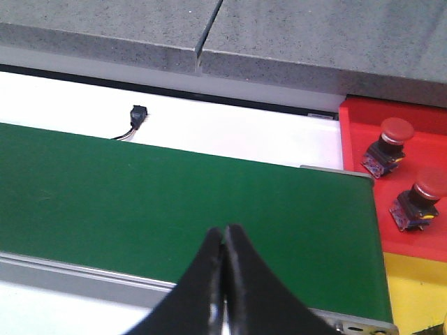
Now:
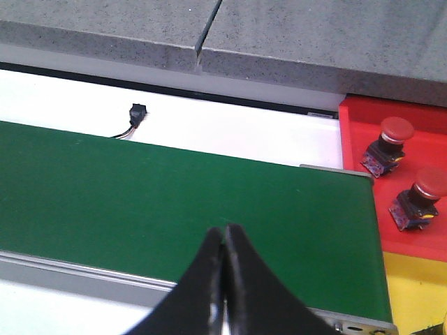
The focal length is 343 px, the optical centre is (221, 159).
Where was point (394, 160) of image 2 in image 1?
[394, 160]
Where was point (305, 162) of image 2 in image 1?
[306, 163]
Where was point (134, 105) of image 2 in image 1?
[135, 106]
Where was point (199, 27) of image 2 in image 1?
[199, 29]
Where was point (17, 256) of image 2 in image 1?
[17, 257]
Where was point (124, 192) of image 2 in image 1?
[125, 193]
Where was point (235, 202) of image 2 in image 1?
[236, 203]
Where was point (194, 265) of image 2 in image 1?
on the gripper
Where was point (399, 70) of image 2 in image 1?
[399, 70]
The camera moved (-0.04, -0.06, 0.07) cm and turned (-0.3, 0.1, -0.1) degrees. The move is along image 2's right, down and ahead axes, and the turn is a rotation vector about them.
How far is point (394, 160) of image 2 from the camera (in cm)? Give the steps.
In image 1: (394, 160)
Lens distortion: small
Corrected for the turn = (394, 160) rotated by (0.3, -0.1, 0.1) degrees = (393, 159)
Shift in x = 393 - 394 = -1 px, too small to triangulate
Estimated depth ~ 42.3 cm
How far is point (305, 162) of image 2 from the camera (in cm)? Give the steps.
In image 1: (306, 163)
Lens distortion: small
Corrected for the turn = (306, 163) rotated by (0.3, -0.1, 0.1) degrees = (305, 161)
Shift in y = 161 - 162 = -1 px, too small to triangulate
Estimated depth ~ 47.0 cm
